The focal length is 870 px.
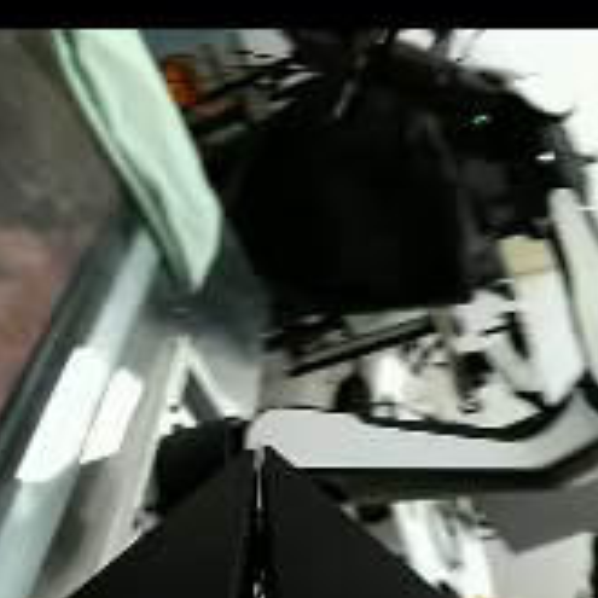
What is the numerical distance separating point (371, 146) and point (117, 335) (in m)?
0.956

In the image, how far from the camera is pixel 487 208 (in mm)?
1632

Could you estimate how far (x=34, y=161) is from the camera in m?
0.726

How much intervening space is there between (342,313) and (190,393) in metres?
0.890

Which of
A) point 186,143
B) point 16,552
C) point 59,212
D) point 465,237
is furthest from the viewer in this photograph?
point 465,237

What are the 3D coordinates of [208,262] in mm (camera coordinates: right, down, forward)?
(-104, -42, 1002)

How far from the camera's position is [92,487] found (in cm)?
66.1

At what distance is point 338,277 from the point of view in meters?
1.711

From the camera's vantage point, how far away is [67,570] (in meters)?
0.595

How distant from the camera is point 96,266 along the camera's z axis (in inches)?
30.83

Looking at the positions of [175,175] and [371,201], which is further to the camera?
[371,201]

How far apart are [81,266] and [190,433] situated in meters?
0.176

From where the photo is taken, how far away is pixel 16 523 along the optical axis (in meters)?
0.553

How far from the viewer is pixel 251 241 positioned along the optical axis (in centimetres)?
175.0

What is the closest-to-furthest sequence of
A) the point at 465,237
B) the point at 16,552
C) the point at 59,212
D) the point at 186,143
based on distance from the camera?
1. the point at 16,552
2. the point at 59,212
3. the point at 186,143
4. the point at 465,237

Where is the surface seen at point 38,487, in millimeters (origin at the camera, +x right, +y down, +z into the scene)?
(-180, 130, 588)

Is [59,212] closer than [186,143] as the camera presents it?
Yes

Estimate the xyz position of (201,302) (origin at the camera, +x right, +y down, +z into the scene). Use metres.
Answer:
(-0.113, 0.004, 1.001)

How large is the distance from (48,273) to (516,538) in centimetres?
149.3

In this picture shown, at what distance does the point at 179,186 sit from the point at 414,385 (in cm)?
111.3

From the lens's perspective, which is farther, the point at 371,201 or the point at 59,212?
the point at 371,201

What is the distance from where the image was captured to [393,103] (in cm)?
159.2

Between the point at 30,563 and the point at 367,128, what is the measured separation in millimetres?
1209
